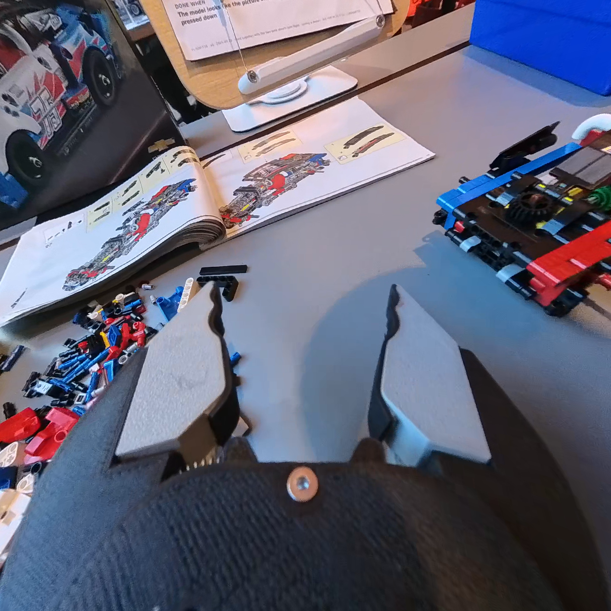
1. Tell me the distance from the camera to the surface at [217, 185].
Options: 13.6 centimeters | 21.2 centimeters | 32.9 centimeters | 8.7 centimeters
32.9 centimeters
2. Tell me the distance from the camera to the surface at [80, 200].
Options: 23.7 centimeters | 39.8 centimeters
39.8 centimeters
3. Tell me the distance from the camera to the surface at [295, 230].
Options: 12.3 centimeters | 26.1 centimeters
26.1 centimeters
